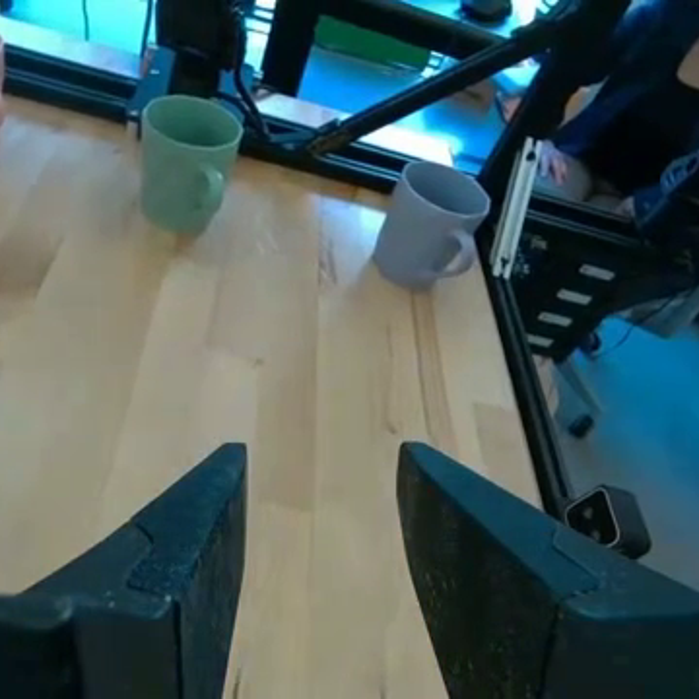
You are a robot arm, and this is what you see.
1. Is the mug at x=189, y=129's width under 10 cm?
Yes
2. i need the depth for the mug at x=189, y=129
Depth: 58.8 cm.
